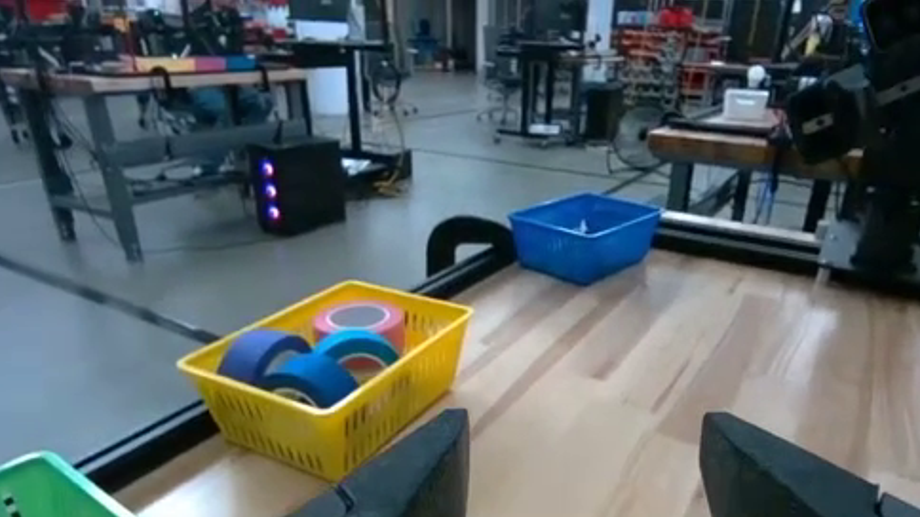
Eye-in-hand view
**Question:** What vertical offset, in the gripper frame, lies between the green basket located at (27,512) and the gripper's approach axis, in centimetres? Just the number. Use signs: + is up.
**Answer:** -10.1

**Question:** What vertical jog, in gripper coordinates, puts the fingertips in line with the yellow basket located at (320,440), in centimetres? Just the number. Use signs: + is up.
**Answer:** -9.9

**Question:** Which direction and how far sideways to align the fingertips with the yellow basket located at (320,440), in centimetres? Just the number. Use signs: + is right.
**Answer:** -12.0

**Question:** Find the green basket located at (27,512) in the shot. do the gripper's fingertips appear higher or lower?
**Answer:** higher

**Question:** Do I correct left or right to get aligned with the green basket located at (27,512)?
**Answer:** left

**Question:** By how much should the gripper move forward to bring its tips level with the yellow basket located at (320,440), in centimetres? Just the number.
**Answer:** 18.5

